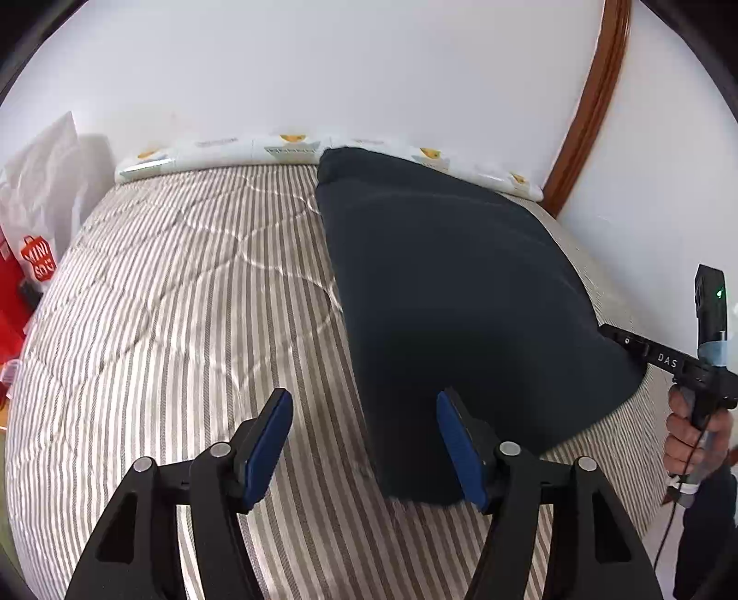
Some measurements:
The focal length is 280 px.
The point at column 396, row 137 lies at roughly 475 millimeters from the camera.
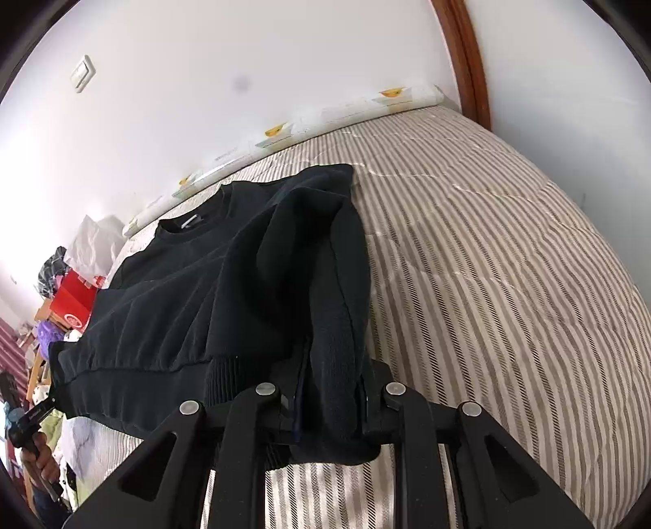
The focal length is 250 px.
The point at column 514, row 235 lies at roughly 169 millimeters from the camera.
